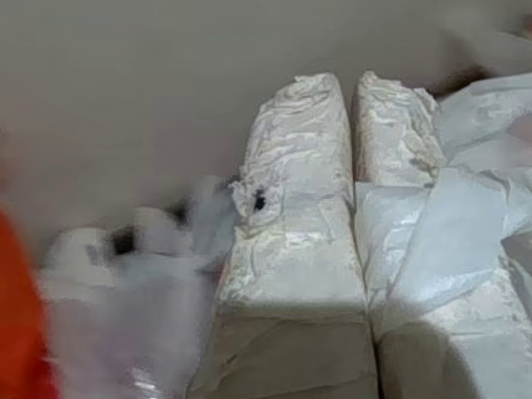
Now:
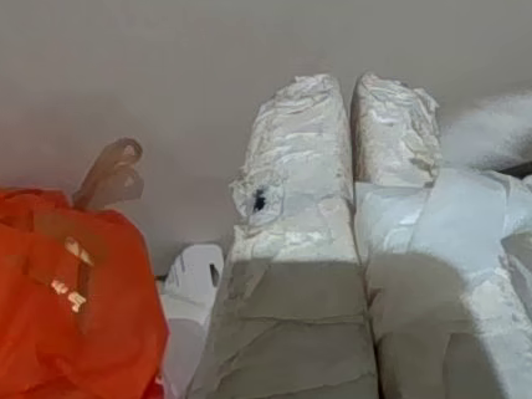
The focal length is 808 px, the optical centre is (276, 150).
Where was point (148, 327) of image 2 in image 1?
[25, 306]
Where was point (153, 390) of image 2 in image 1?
[42, 369]
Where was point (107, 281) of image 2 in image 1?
out of view
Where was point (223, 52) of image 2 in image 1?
[63, 35]
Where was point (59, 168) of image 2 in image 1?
out of view
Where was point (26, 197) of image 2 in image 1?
out of view
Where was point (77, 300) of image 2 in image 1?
out of view
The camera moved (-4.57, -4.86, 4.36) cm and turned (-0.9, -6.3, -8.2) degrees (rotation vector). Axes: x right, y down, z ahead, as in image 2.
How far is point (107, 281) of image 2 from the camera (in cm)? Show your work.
In image 1: out of view, so can't triangulate
Estimated depth ~ 59.4 cm
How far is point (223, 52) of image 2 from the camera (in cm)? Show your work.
In image 1: (63, 35)
Lens distortion: small
Without the rotation = (63, 35) rotated by (0.9, 6.3, 8.2) degrees = (174, 2)
Parallax in y = 2 - 52 = -50 px
Pixels from centre = 2 - 150 = -148 px
Depth = (focal length * move down - pixels from centre * move ahead) / parallax = (808 * (-4.86) - (-148) * 4.36) / (-50) = (-3926.88 - (-645.28)) / (-50) = -3281.6 / (-50) = 65.6 cm
